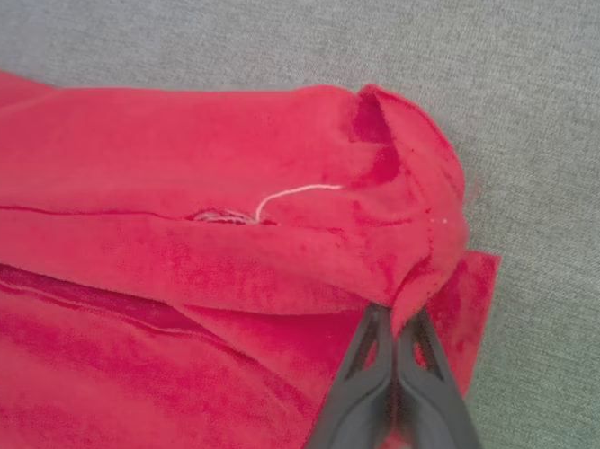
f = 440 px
Give the depth of the point at <362, 113> relative to the camera. (in centimeters)
16.2cm
Of the point at <350, 83> and the point at <224, 304>, which is a longer way from the camera?
the point at <350, 83>
How much is the distance from the point at <350, 83> to the point at <550, 132>, in centimeters?
8.1cm
